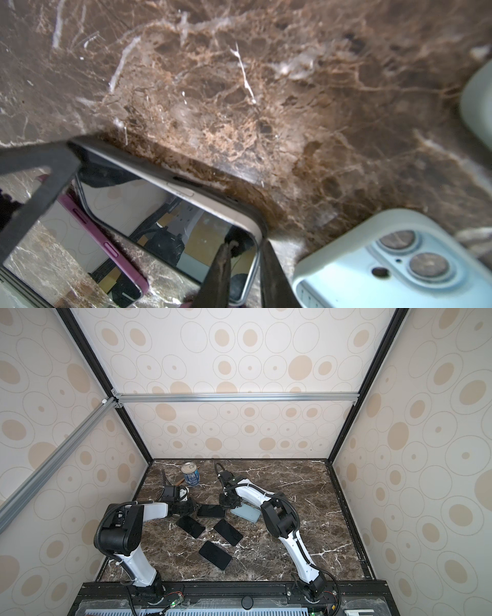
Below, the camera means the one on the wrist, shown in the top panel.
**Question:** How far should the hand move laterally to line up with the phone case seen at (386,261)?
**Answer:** 0.066 m right.

